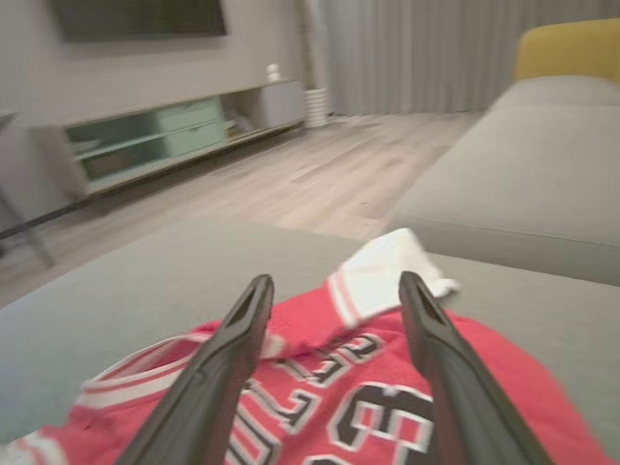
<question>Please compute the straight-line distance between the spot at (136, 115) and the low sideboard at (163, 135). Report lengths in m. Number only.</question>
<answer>0.22</answer>
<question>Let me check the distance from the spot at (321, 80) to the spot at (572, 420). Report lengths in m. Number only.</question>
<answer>3.82</answer>
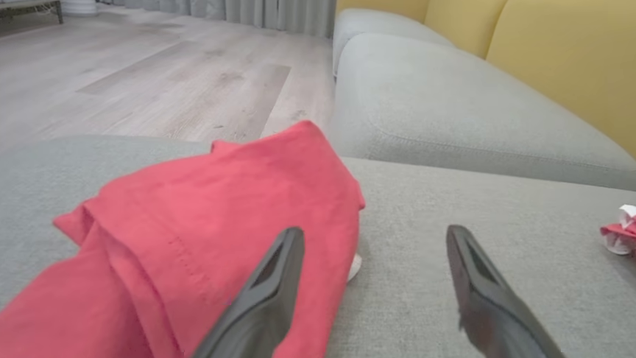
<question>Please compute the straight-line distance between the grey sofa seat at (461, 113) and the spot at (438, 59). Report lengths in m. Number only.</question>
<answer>0.49</answer>
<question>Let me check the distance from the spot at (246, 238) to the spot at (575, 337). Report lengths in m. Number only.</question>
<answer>0.18</answer>
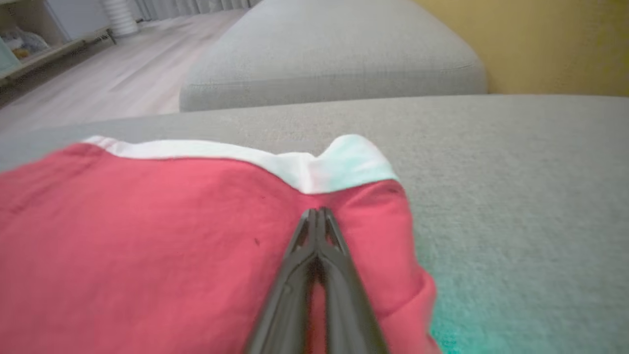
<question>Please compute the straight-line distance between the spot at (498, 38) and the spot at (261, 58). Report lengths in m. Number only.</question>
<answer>0.42</answer>
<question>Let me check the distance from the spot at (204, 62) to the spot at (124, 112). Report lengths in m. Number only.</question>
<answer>1.00</answer>
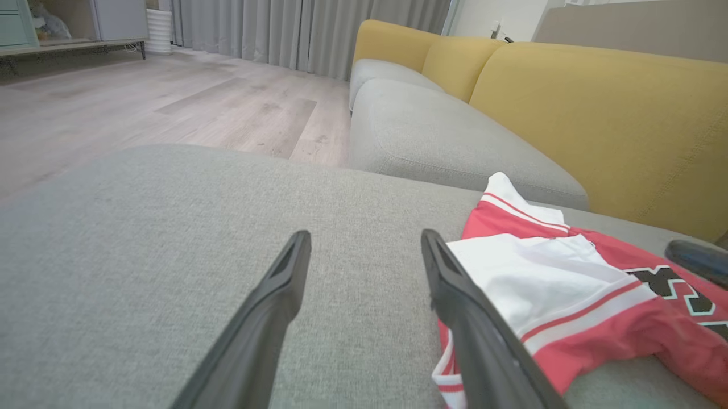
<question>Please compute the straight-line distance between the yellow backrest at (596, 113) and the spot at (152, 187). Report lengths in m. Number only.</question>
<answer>1.00</answer>
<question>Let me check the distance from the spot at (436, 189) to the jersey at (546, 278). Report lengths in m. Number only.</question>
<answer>0.22</answer>
